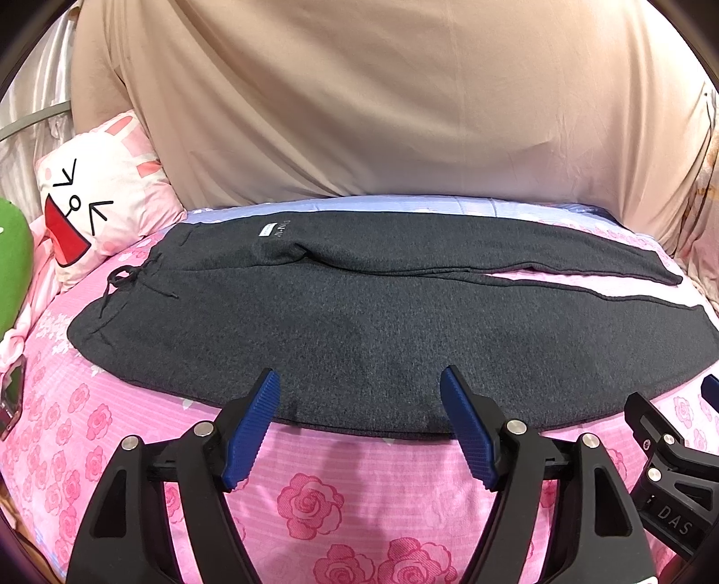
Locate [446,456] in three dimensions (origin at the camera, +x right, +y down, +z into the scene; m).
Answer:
(0.050, 0.090, 0.138)

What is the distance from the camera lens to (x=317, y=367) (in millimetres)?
190

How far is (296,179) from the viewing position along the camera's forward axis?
0.486m

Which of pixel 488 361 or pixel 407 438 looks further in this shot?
pixel 488 361

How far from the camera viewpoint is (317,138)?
1.328ft

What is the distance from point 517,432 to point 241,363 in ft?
0.600

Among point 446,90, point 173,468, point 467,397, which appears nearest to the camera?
point 173,468

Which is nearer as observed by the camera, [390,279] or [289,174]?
[390,279]

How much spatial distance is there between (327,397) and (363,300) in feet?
0.342

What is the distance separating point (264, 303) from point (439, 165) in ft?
1.179

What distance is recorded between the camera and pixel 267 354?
0.648 ft

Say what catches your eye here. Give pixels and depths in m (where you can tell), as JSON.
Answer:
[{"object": "beige sheet", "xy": [382, 103], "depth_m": 0.332}, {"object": "pink rose bedspread", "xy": [342, 485], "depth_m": 0.127}, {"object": "green plush", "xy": [14, 261]}]

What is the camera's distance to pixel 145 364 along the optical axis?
17.7cm

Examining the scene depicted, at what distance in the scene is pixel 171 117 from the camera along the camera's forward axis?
0.372 meters

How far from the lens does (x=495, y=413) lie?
7.8 cm

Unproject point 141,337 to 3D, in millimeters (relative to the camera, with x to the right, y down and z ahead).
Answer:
(-205, 33, 198)

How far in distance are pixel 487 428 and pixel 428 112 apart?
0.418 m

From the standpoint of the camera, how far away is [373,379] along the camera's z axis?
18.2 cm
